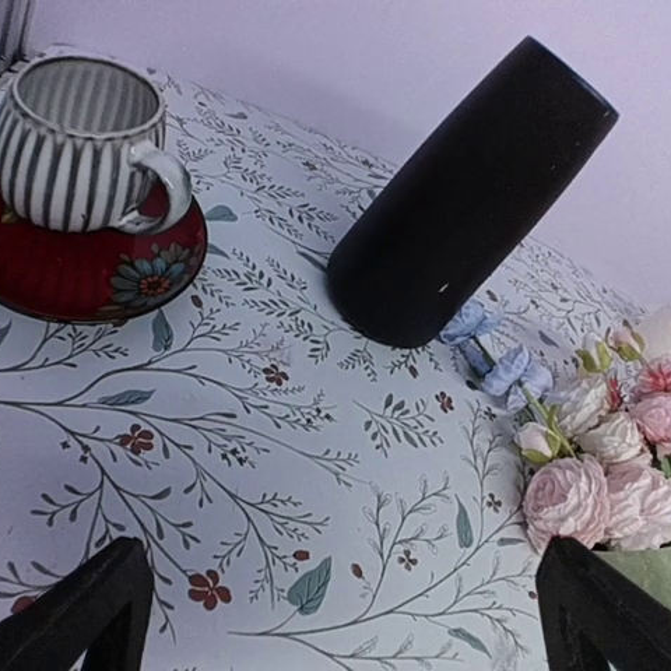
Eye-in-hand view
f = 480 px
Suppose a gust pushed the vase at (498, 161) rightward in the camera's view. Would that bring it nearer to the cream mug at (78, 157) side to side?
no

If this image were a map with north pointing down, which of the bouquet or the cream mug would lie further north?
the bouquet

If someone who confuses left with right were asked to point at the object on the left here, which would they point at, the vase or the bouquet?
the bouquet

If you push the cream mug toward the centre of the photo, on which side of it are you, right or left?
left

I want to add a text label beside the bouquet on its side away from the gripper. Should it go to the left or right of the bouquet?
right

Scanning this photo from bottom to top, which of the vase or the bouquet do you reach last?
the vase

